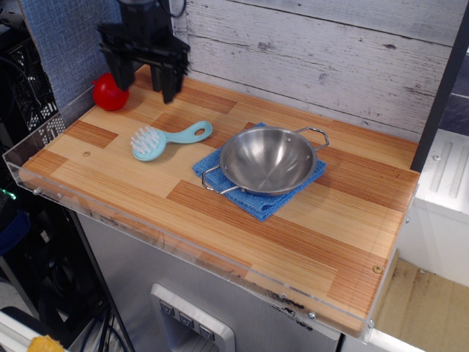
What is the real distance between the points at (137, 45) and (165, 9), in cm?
4.7
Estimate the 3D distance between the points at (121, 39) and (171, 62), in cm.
5.5
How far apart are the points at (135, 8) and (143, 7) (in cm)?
0.8
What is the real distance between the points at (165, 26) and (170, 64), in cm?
4.6
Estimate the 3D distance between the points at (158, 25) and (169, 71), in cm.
4.6
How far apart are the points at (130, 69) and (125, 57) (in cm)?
2.7
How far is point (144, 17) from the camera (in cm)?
41.4
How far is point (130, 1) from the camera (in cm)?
40.0
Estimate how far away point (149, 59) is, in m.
0.455
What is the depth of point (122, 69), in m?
0.476
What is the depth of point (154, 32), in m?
0.437
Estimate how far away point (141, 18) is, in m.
0.416
